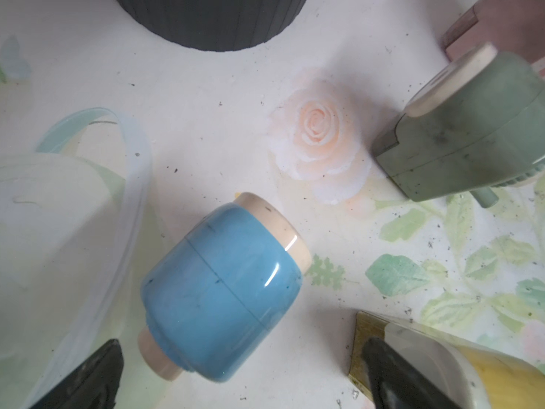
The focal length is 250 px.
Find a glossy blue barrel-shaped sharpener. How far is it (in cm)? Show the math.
Pixel: (222, 287)
Endpoints: (170, 250), (266, 335)
Apparent size = √((266 - 170)² + (335 - 250)²) = 128 px
True size ≈ 5.3 cm
Depth = focal length × true size / apparent size = 250 × 5.3 / 128 = 10.4 cm
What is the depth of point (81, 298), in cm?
16.5
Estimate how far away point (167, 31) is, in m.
0.185
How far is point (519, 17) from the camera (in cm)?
18.1
